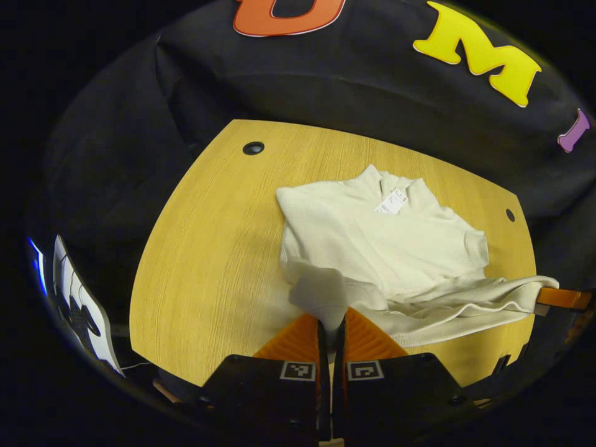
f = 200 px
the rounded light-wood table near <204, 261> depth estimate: 33.5cm
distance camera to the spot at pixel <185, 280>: 31.7cm
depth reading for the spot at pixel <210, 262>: 33.3cm
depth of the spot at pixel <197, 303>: 29.7cm
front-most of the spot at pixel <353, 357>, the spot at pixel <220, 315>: the spot at pixel <353, 357>
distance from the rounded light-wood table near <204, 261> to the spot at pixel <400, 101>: 58.2cm
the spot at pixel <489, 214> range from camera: 35.2cm
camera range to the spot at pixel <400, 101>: 34.7cm
